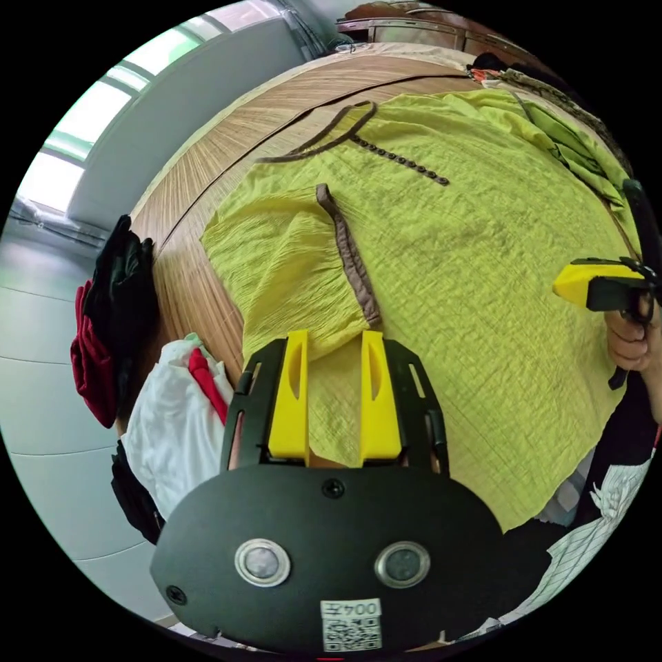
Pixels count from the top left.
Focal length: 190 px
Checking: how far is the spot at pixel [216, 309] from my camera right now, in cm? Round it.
about 30 centimetres

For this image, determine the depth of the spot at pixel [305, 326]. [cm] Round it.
about 22 centimetres

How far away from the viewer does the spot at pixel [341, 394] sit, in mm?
about 228 millimetres

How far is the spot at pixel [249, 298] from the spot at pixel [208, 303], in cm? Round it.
about 13 centimetres

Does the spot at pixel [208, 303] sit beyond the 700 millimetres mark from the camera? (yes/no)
no

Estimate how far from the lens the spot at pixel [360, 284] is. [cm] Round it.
about 22 centimetres

